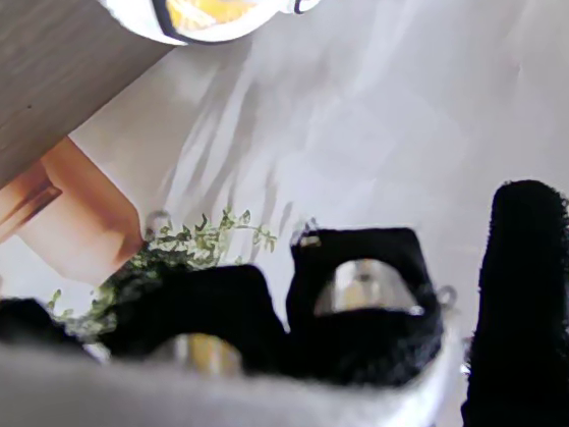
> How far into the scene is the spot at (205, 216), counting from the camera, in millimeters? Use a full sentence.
The depth of the spot at (205, 216) is 497 mm.
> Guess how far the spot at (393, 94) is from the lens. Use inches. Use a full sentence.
Looking through the camera, the spot at (393, 94) is about 21 in away.
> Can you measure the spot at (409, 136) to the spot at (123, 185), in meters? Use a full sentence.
The actual distance between the spot at (409, 136) and the spot at (123, 185) is close to 0.27 m.
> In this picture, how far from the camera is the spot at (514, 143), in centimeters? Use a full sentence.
Seen from the camera, the spot at (514, 143) lies at a depth of 56 cm.
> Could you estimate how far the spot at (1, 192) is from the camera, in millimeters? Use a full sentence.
From where the picture was taken, the spot at (1, 192) is about 439 mm away.
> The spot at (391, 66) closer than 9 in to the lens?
No.
